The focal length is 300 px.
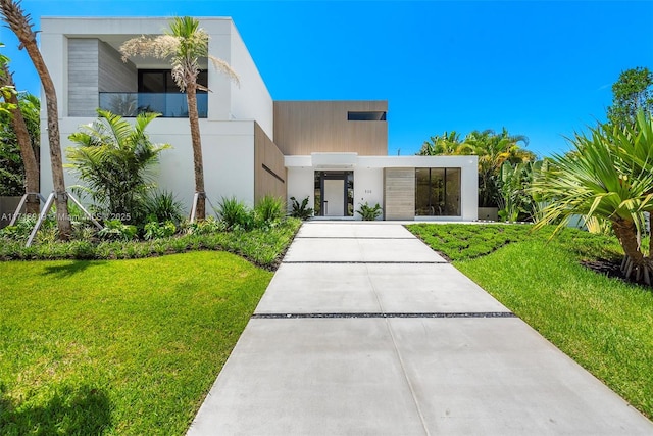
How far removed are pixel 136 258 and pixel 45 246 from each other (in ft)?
7.20

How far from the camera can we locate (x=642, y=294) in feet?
14.0

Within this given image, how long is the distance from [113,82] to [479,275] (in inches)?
563

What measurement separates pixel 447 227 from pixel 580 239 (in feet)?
12.7

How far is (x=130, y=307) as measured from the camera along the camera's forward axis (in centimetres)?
397

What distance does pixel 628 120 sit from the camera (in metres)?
4.79

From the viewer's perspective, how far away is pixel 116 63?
11875 mm

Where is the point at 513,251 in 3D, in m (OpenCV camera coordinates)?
(4.32, 0.78, 6.89)

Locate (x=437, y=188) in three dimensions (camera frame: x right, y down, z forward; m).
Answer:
(6.41, -1.71, 17.30)

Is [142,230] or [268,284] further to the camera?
[142,230]

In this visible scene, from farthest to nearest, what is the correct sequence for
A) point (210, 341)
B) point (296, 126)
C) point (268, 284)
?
point (296, 126) → point (268, 284) → point (210, 341)

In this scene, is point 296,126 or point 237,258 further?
point 296,126

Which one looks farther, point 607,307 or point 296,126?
point 296,126

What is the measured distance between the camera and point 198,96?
10.6 meters

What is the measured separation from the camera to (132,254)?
6.42 m

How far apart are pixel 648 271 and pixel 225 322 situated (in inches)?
255

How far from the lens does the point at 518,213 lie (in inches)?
628

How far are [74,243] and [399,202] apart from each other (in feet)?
45.6

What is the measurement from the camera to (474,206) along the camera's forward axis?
16.5 metres

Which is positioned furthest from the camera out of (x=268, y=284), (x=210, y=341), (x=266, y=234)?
(x=266, y=234)

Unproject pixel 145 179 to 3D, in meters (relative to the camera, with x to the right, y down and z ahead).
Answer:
(-5.94, -1.27, 9.80)

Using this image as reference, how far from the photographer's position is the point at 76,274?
532 cm

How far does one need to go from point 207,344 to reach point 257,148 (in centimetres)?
835
